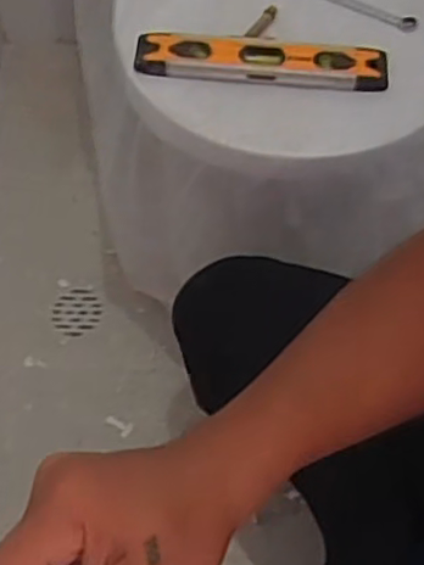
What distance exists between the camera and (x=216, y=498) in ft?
1.22

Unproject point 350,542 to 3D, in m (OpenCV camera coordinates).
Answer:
(0.099, 0.184, 0.582)

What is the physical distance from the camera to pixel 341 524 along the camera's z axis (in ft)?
1.93

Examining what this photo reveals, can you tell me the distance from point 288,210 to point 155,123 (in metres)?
0.14

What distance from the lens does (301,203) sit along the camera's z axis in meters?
0.67

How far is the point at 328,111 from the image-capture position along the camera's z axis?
2.201ft

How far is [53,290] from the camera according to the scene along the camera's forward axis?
1042 mm

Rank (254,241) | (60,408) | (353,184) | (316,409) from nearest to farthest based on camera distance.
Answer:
(316,409), (353,184), (254,241), (60,408)

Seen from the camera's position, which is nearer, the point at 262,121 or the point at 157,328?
the point at 262,121

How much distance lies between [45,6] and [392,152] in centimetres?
77.3

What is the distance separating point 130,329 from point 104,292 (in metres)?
0.07

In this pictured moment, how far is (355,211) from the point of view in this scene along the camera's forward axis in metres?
0.68

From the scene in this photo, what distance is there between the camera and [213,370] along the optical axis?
0.70m

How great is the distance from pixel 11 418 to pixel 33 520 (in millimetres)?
633

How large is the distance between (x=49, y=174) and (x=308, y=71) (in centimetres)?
56.1

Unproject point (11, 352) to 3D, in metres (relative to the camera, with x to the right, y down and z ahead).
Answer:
(-0.250, 0.086, 0.999)

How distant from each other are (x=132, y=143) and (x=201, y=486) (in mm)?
444

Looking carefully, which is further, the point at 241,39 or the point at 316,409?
the point at 241,39

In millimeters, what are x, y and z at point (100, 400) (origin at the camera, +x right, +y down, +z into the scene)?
(-133, 139, 964)

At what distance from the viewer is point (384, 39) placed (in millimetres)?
699

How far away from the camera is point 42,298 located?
3.390ft

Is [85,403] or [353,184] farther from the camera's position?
[85,403]

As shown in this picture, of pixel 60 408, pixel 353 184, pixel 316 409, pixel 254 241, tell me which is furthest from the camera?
pixel 60 408
